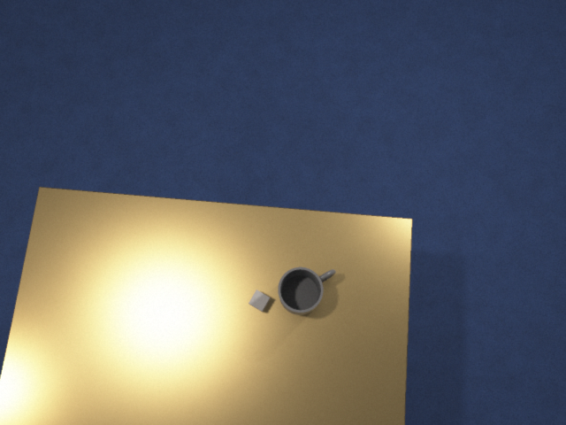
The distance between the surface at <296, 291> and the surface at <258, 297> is 8.2 cm.
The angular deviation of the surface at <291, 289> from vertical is 90 degrees.
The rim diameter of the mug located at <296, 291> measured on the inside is 7.8 cm.
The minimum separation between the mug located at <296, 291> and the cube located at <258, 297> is 1.8 cm.
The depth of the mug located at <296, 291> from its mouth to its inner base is 8.3 cm.
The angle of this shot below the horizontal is 76 degrees.
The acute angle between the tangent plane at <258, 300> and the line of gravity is 90 degrees.
